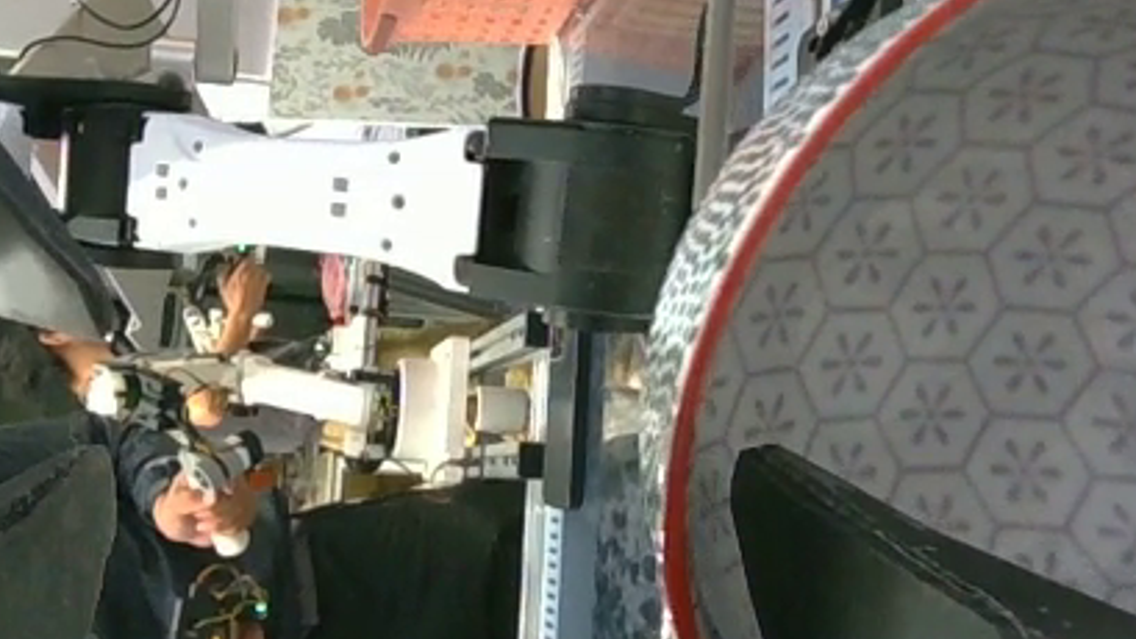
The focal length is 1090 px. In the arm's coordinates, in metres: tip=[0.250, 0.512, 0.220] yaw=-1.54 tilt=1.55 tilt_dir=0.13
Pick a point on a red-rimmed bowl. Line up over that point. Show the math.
Red-rimmed bowl: at (1034, 223)
Going straight down, the gripper lands: right of the image
Offset right in the image ≈ 0.037 m, ignoring height (the point only appears left of the landing spot because of the viewpoint)
Offset up in the image ≈ 0.018 m
Image right, in the arm's axes = (cos(yaw), sin(yaw)) = (cos(-1.54), sin(-1.54)) = (0.031, -1.000)
Image up, in the arm's axes = (-sin(yaw), cos(yaw)) = (1.000, 0.031)
Move = offset right * image right + offset up * image up = 0.037 * (0.031, -1.000) + 0.018 * (1.000, 0.031) = (0.019, -0.036) m
Target = tip + move = (0.250, 0.512) + (0.019, -0.036) = (0.269, 0.476) m
Distance to move = sqrt(0.019^2 + (-0.036)^2) = 0.041 m
Lined up before moving (within 0.02 m)? 0.041 >= 0.02, so no
